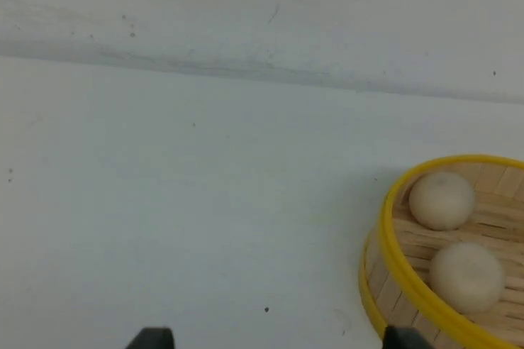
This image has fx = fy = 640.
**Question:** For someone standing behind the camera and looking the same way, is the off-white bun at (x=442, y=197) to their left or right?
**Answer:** Right.

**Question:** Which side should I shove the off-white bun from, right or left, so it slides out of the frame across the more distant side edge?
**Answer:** Right.

